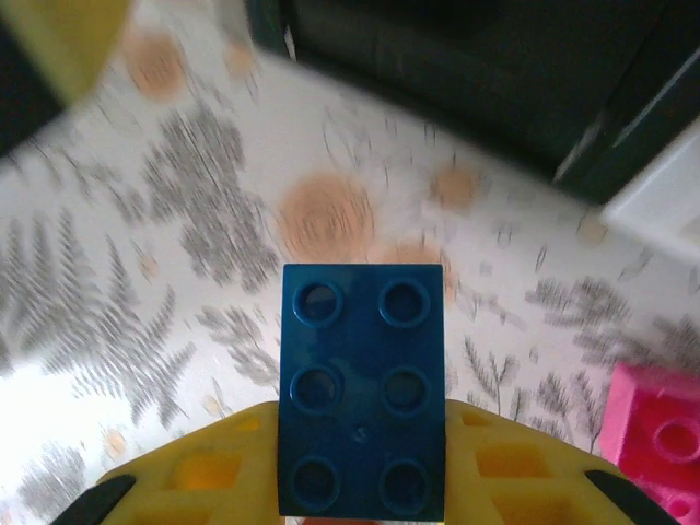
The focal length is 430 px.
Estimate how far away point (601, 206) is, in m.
0.12
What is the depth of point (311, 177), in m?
0.17
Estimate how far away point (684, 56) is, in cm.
8.6
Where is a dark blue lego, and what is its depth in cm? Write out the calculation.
Position in the image: (361, 448)
Endpoints: (280, 393), (444, 393)
Size in pixels = 444 − 280 = 164 px
Physical size ≈ 3.1 cm
Depth = focal length × physical size / size in pixels = 430 × 3.1 / 164 = 8.1 cm
